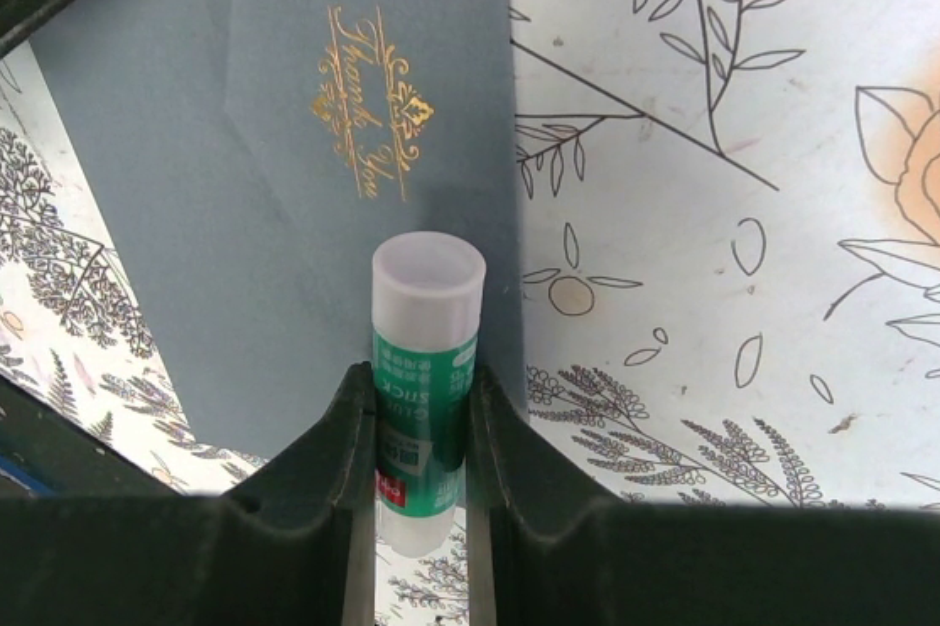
Question: the depth at the glue stick seen at 426,274? Use m.
Answer: Roughly 0.110 m.

Question: To pick up the glue stick seen at 426,274, how wide is it across? Use m.
Answer: It measures about 0.017 m.

Question: please estimate depth for the dark envelope seen at 284,93
Use m.
Answer: The dark envelope seen at 284,93 sits about 0.127 m away.

